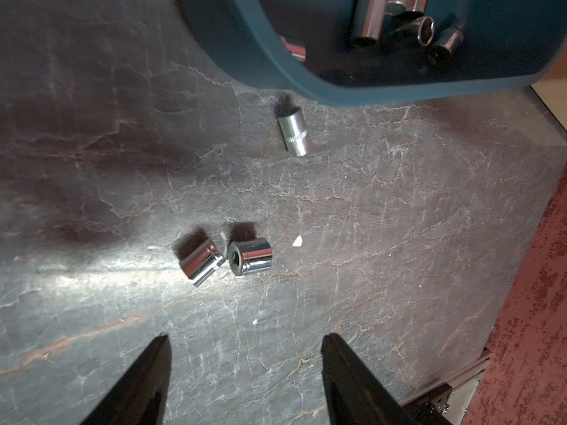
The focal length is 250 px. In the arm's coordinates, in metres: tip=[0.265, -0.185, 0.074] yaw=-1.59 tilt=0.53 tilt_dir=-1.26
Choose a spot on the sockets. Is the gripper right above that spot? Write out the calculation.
Sockets: at (249, 256)
Spot straight below the gripper: (202, 279)
Error right in the image ≈ 0.028 m
Error up in the image ≈ 0.008 m
Image right, in the arm's axes = (cos(yaw), sin(yaw)) = (cos(-1.59), sin(-1.59)) = (-0.019, -1.000)
Image up, in the arm's axes = (-sin(yaw), cos(yaw)) = (1.000, -0.019)
Move = error right × image right + error up × image up = 0.028 × (-0.019, -1.000) + 0.008 × (1.000, -0.019) = (0.007, -0.028) m
Target = tip + move = (0.265, -0.185) + (0.007, -0.028) = (0.272, -0.213) m
Length of the move = √(0.007² + (-0.028)²) = 0.029 m
Lined up (within 0.02 m)? 0.029 ≥ 0.02, so no
